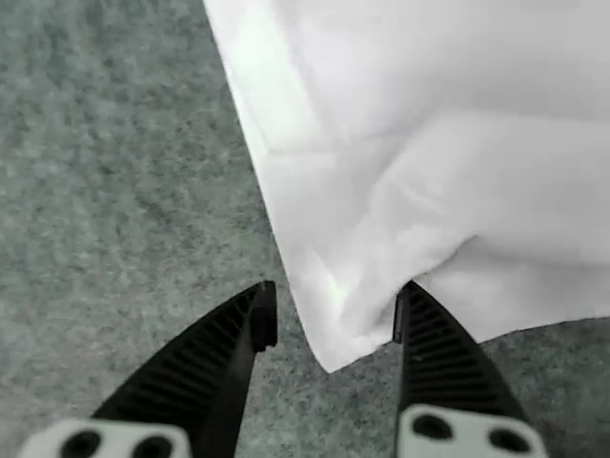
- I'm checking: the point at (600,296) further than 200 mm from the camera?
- no
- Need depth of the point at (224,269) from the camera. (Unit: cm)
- 15 cm
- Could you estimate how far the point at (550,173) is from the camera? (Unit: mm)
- 122 mm
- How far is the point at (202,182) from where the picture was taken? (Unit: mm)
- 137 mm
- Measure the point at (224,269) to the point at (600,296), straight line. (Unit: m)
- 0.12 m
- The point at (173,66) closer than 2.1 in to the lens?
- no
